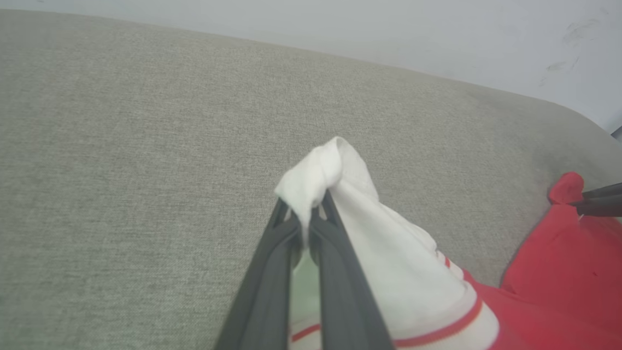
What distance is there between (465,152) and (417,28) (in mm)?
395

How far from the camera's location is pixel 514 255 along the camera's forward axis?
20.0 centimetres

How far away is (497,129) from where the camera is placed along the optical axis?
32.1 cm

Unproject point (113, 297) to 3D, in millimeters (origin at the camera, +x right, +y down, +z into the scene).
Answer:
(-95, 59, 129)

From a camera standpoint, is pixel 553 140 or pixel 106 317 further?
pixel 553 140

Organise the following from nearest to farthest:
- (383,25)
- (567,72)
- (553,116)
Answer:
(553,116), (383,25), (567,72)

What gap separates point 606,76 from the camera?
2.206 ft

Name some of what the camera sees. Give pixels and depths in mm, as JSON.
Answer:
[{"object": "pale wall", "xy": [351, 32], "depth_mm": 530}]

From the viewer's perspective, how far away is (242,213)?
0.172 meters

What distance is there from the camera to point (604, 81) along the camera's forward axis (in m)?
0.685

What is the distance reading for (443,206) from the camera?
0.703 ft

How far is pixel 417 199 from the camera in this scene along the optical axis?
0.696ft

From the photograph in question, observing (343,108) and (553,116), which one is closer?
(343,108)

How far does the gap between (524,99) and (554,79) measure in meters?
0.403

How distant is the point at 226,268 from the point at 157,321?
3.9 centimetres

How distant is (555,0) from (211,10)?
70.7 cm

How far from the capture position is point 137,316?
0.127 metres

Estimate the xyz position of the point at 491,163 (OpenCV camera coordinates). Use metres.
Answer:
(0.185, -0.012, 0.267)
